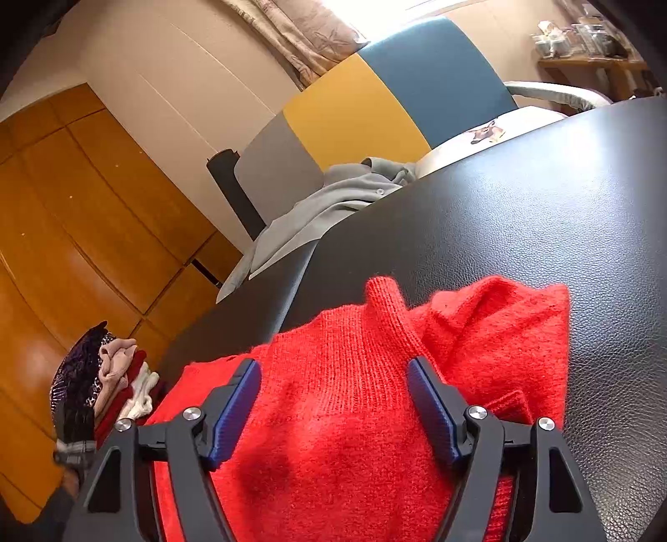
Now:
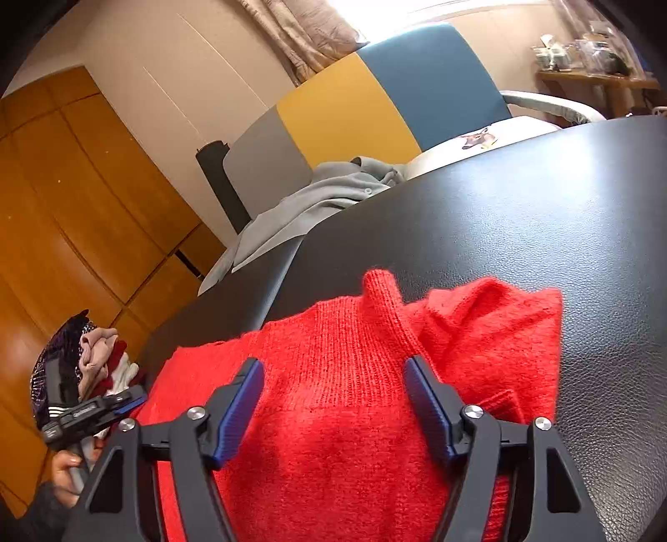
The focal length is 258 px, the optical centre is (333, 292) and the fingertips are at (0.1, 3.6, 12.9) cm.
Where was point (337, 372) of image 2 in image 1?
[344, 379]
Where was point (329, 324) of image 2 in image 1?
[334, 332]
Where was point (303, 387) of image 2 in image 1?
[311, 396]
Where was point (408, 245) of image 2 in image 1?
[421, 246]
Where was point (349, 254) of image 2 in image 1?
[363, 257]
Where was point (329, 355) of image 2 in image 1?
[336, 363]
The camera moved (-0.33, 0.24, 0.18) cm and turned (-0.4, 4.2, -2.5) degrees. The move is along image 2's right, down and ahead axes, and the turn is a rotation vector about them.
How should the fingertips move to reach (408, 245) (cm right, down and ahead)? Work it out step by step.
Match in image 1: (421, 246)
Lens distortion: small
With the camera's turn undone = (421, 246) rotated by (0.4, -4.2, 2.5) degrees = (402, 249)
Parallax in x = 402 - 408 = -6 px, too small to triangulate
Estimated depth: about 23.7 cm
Right of the camera: about 7.2 cm
Down from the camera: about -4.5 cm
From the fingertips = (right, down, depth) - fingertips = (7.2, -4.5, 23.7) - (0.1, 3.6, 12.9) = (7.1, -8.1, 10.8) cm
Between the fingers? no
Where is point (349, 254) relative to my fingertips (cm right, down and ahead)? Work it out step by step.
Match in image 1: (363, 257)
Lens distortion: small
With the camera's turn undone = (363, 257) rotated by (0.4, -4.2, 2.5) degrees = (346, 256)
Parallax in x = 346 - 349 = -3 px, too small to triangulate
Estimated depth: about 29.4 cm
Right of the camera = (x - centre x) * depth / focal length = (349 - 333) * 29.4 / 258 = 1.8 cm
Down from the camera = (y - centre y) * depth / focal length = (254 - 292) * 29.4 / 258 = -4.3 cm
From the fingertips = (right, down, depth) - fingertips = (1.8, -4.3, 29.4) - (0.1, 3.6, 12.9) = (1.7, -7.9, 16.5) cm
Between the fingers? no
